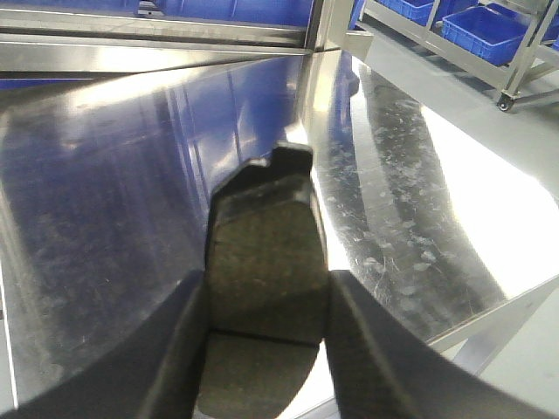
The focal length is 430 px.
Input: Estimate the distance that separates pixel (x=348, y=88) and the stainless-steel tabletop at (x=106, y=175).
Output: That's roughly 42.5 centimetres.
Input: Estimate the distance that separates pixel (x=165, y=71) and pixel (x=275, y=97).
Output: That's roughly 18.0 centimetres.
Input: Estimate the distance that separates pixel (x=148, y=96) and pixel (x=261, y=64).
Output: That's roughly 22.6 centimetres.
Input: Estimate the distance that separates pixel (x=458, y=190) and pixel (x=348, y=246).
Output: That's roughly 19.0 centimetres.
